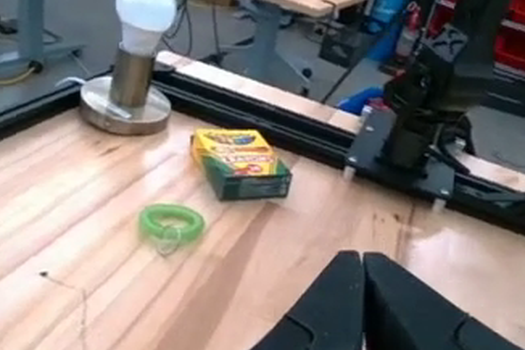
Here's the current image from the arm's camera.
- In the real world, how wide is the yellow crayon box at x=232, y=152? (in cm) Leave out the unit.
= 8.3
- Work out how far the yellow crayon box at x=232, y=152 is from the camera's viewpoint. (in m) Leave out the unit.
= 0.526
